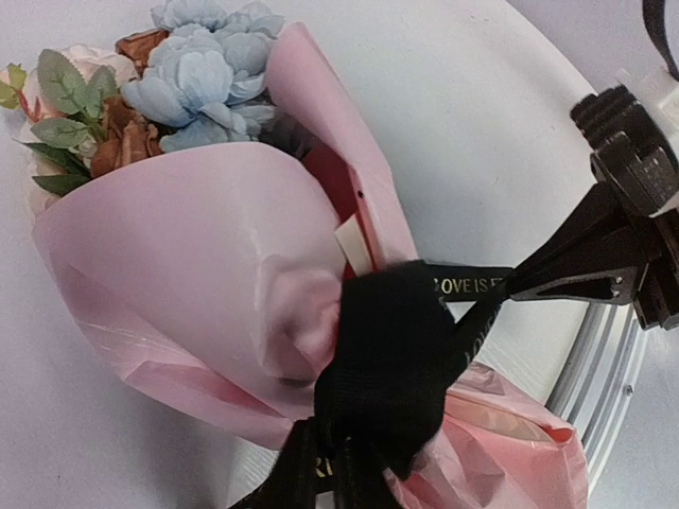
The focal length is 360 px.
If a printed copy of the photo were rotated by 180 degrees twice, where would the gathered pink paper located at (196, 262) be, right or left?
(A) left (B) right
Answer: (A)
Which half of the photo, right or left, would you crop off to keep the bouquet located at (215, 191)?
(A) right (B) left
Answer: (A)
